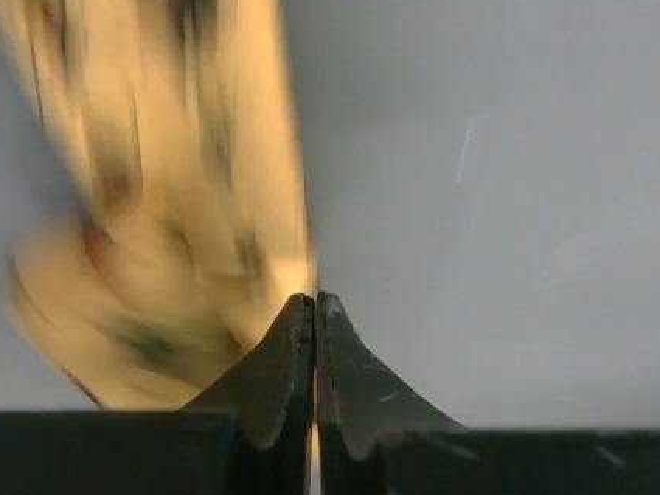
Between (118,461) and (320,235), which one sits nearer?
(118,461)

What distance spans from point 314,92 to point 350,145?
1.6 centimetres

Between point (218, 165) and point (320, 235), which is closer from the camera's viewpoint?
point (218, 165)

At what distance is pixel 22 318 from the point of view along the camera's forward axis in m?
0.163

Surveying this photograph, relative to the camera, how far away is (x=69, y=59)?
0.390 feet

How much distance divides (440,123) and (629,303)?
9.5cm

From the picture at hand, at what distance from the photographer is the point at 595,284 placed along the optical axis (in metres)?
0.183

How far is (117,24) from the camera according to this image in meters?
0.115

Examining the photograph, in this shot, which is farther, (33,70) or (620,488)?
(33,70)

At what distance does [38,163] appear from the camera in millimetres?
141

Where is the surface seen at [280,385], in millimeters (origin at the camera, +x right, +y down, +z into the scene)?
(-7, 20, 90)

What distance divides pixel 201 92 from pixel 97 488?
104mm

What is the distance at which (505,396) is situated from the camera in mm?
222

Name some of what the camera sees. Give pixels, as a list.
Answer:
- blurred yellow tie [149, 168]

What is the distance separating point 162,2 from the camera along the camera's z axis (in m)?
0.113

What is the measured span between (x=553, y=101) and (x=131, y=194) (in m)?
0.100

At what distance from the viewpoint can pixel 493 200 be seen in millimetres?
158

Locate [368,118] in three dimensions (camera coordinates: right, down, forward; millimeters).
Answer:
(9, -30, 139)
